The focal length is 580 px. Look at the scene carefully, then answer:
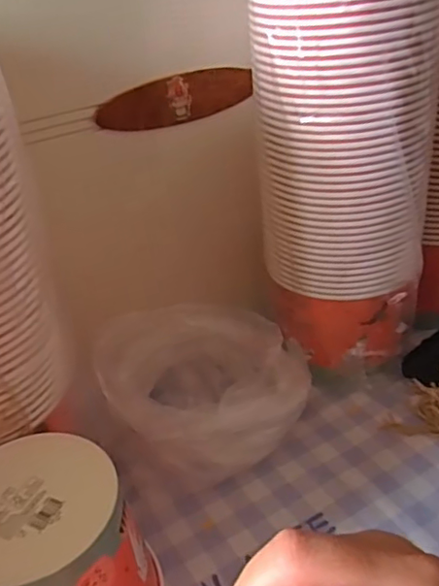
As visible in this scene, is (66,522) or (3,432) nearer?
(66,522)

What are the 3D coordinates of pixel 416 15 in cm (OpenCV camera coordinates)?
(15.4, -21.9, 45.9)

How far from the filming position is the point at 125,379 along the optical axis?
60.8cm

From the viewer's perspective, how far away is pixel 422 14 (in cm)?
46.1

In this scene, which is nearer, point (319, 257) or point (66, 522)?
point (66, 522)

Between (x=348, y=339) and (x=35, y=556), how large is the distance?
388 mm

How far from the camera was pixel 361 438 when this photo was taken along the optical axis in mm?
622

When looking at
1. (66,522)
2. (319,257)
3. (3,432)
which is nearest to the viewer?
(66,522)

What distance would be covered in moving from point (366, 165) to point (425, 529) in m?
0.324

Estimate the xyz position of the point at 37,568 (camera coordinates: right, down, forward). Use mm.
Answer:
(-118, 178, 370)

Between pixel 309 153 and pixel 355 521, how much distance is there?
337mm

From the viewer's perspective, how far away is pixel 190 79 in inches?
23.39

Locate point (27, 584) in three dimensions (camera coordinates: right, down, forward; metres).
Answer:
(-0.122, 0.185, 0.361)

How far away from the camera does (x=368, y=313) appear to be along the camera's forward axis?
2.025 feet

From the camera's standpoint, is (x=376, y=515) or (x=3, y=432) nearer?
(x=3, y=432)

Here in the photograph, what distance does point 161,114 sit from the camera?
1.973ft

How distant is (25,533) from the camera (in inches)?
15.61

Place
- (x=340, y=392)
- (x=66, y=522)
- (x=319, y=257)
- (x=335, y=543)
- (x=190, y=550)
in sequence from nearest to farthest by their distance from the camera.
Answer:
1. (x=335, y=543)
2. (x=66, y=522)
3. (x=190, y=550)
4. (x=319, y=257)
5. (x=340, y=392)

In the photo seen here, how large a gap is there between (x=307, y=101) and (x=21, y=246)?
0.883 feet

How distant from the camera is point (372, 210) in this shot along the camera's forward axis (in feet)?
1.787

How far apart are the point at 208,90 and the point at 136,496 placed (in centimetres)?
42.0

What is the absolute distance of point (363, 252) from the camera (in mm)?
571

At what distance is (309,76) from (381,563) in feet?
1.317
